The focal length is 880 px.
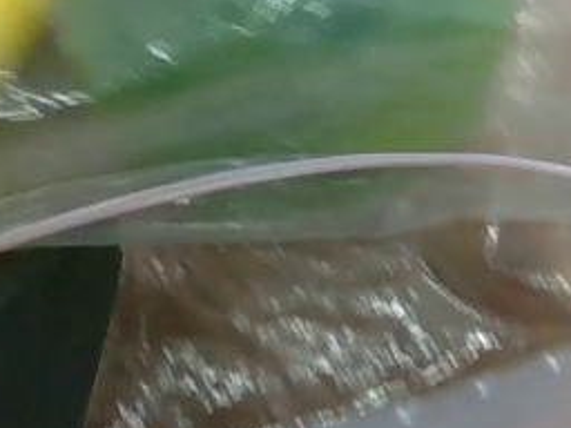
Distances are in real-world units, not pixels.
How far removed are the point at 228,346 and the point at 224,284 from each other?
0.012 meters

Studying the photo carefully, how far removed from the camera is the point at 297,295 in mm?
173

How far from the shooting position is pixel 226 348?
17.3cm

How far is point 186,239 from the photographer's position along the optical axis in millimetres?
169

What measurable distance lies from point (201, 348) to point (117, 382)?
0.055 ft

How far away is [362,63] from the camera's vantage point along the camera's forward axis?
16.9cm

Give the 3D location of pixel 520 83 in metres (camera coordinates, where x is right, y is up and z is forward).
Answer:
(0.047, 0.026, 0.171)

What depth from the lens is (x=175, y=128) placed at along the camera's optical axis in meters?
0.169

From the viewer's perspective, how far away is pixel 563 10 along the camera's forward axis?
0.171 m

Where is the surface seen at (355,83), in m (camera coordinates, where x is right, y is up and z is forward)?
(0.014, 0.026, 0.170)

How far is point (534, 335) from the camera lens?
0.173m

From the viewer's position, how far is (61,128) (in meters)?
0.167

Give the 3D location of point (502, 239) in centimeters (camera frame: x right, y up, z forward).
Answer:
(4.3, -0.5, 17.3)

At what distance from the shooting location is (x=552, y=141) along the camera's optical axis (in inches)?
6.74

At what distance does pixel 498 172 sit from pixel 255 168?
0.048m

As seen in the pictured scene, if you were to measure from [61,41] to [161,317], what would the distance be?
55 mm

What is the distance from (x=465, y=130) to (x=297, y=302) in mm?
47

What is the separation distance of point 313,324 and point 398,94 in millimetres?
47
